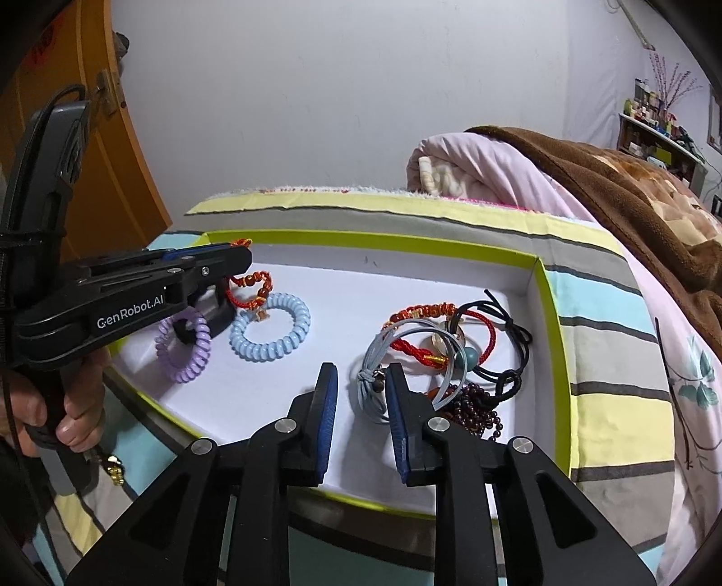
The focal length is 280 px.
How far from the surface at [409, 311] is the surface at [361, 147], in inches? 44.3 inches
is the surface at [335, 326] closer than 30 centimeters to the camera yes
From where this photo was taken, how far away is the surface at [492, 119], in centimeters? 100.7 centimeters
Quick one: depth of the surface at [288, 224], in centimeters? 27.6 centimeters
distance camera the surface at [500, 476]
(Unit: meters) 0.061 meters
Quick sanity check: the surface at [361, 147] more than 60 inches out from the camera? no
